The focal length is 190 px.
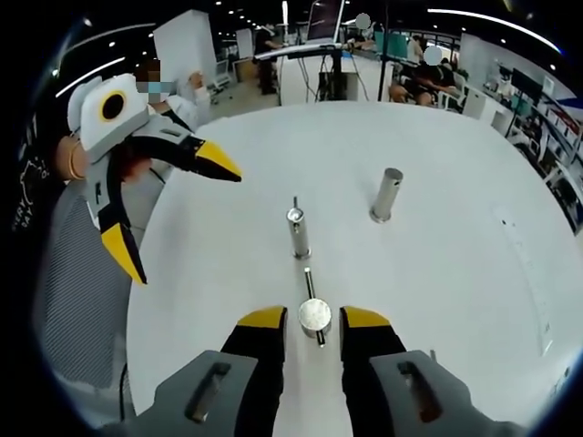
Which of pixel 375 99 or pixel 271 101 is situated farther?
pixel 271 101

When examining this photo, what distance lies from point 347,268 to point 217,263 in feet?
0.457

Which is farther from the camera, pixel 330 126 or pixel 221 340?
pixel 330 126

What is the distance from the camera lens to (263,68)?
2.590 m

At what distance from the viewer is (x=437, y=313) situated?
0.142 meters

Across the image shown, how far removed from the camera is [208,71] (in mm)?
2415

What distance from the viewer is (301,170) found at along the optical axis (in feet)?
0.916

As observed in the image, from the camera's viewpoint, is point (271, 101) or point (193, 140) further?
point (271, 101)

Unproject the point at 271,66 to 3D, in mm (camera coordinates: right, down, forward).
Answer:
(-579, -2781, 2565)

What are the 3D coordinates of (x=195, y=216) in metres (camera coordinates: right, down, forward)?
(-0.152, -0.008, 0.241)

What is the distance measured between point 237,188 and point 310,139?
0.165 meters

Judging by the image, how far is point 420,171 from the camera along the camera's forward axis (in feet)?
0.873

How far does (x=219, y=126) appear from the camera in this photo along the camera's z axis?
43.0 centimetres

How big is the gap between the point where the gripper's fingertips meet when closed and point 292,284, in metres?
0.054

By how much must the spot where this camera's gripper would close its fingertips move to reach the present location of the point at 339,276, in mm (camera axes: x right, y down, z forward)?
(31, -9, 54)

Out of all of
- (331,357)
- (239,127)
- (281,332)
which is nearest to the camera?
(281,332)

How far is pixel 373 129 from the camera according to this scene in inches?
13.88

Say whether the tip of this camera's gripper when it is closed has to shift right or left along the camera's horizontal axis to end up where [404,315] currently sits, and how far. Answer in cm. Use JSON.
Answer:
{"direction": "right", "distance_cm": 9.0}

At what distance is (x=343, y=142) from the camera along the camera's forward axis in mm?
322

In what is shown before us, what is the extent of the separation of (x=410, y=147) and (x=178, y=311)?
17.58 inches

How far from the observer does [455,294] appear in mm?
149

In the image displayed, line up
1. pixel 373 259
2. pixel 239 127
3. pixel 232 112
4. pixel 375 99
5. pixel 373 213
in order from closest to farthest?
pixel 373 259, pixel 373 213, pixel 239 127, pixel 375 99, pixel 232 112

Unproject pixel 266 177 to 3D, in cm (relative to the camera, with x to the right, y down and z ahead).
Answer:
(-5.4, -6.5, 27.5)

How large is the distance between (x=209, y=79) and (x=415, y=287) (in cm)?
406.6

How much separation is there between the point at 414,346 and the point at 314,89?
2.093m

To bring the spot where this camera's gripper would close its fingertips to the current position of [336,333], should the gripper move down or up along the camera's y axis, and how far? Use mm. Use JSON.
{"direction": "down", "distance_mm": 35}

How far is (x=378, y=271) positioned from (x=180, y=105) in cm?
108.2
